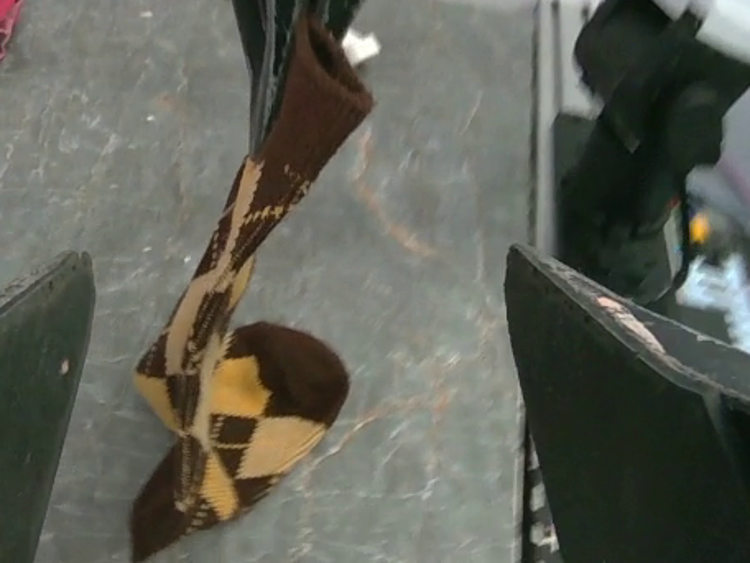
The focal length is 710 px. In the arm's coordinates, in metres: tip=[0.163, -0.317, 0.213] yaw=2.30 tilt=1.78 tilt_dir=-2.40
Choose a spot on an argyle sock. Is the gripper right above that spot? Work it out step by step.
Argyle sock: at (245, 389)
Going straight down, the gripper lands: below the picture
Error right in the picture ≈ -0.009 m
Error up in the picture ≈ 0.098 m
Picture right, in the arm's axes = (cos(yaw), sin(yaw)) = (cos(2.30), sin(2.30)) = (-0.666, 0.746)
Picture up, in the arm's axes = (-sin(yaw), cos(yaw)) = (-0.746, -0.666)
Move = error right · picture right + error up · picture up = -0.009 · (-0.666, 0.746) + 0.098 · (-0.746, -0.666) = (-0.067, -0.072) m
Target = tip + move = (0.163, -0.317) + (-0.067, -0.072) = (0.096, -0.389) m
Length of the move = √((-0.067)² + (-0.072)²) = 0.098 m
Lined up (within 0.02 m)? 0.098 ≥ 0.02, so no
